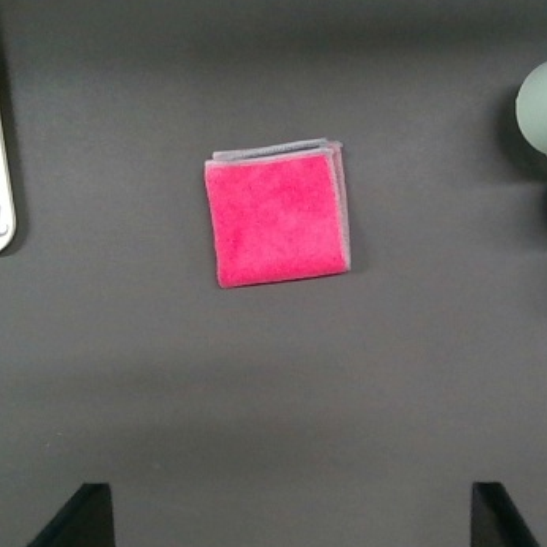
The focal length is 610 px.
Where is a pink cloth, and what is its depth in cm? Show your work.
Position in the image: (279, 206)
Edge pixels: (212, 221), (345, 204)
Size in the image = sqrt((345 - 212)^2 + (221 - 204)^2) = 134 px
Actual size: about 12.1 cm
Depth = focal length * actual size / size in the image = 610 * 12.1 / 134 = 55.1 cm
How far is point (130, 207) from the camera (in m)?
0.573
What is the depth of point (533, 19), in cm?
53.2
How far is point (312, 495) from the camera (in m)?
0.607
